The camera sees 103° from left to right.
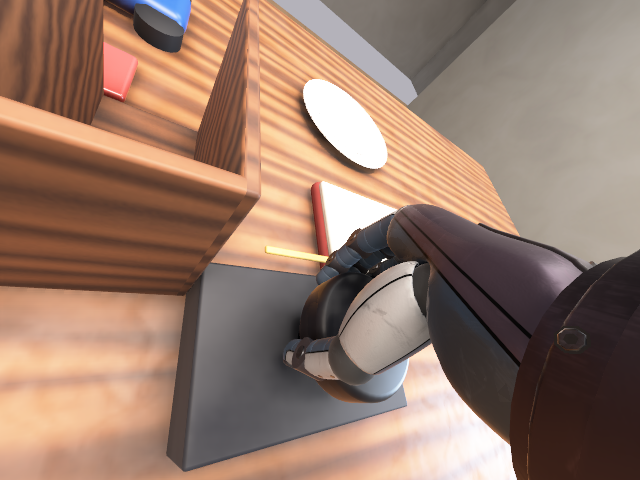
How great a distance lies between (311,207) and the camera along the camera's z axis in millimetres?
302

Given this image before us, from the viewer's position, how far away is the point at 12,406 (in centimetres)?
11.9

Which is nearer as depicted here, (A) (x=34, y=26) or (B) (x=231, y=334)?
(A) (x=34, y=26)

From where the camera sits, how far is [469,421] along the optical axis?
0.303m

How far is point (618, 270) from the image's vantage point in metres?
0.038

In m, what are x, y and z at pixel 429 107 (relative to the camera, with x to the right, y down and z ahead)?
(1.149, -1.390, 2.685)

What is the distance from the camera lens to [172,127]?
231 mm

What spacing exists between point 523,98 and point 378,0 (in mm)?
2644

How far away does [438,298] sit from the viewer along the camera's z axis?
0.063 metres

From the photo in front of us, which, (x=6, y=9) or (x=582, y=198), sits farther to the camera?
(x=582, y=198)

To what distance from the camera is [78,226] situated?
94mm

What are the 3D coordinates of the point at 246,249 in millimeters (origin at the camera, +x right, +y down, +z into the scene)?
(-65, 8, 227)

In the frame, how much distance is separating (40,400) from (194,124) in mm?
232

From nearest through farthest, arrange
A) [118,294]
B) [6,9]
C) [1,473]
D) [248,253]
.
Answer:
[6,9], [1,473], [118,294], [248,253]

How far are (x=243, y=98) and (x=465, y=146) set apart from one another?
2667 mm

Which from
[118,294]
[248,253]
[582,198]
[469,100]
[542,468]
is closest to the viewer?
[542,468]

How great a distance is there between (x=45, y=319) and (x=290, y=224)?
187mm

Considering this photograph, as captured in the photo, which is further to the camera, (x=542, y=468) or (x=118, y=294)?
(x=118, y=294)

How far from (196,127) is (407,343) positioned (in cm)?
27.2

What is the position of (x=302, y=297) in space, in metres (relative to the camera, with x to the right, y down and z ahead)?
(-0.013, 0.042, 0.186)

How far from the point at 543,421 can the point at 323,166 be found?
0.344m

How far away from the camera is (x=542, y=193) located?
1.774 meters

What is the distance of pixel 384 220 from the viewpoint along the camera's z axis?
12.5 centimetres
